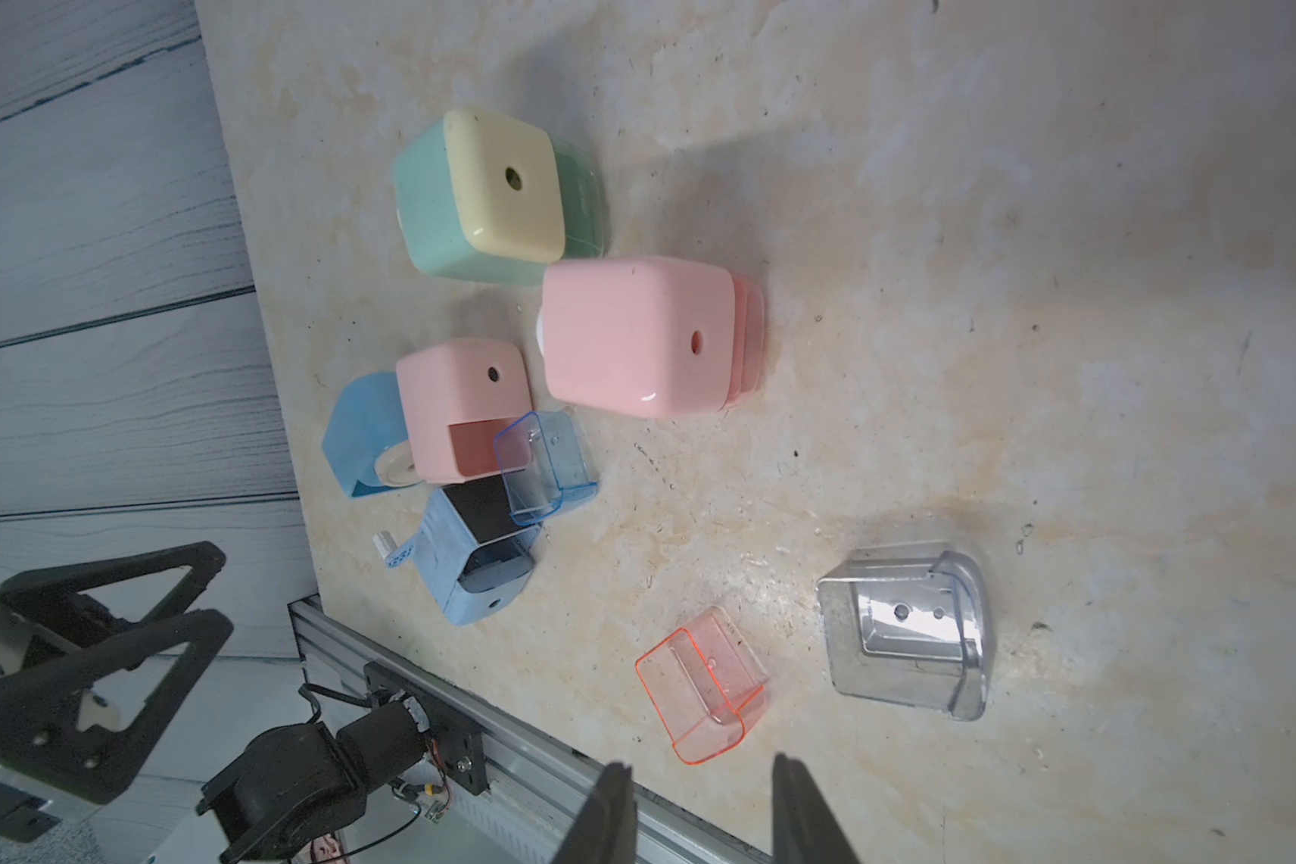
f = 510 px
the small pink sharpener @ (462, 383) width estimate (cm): 7.7
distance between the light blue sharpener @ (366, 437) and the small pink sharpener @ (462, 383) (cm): 12.0
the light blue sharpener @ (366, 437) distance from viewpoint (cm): 35.8
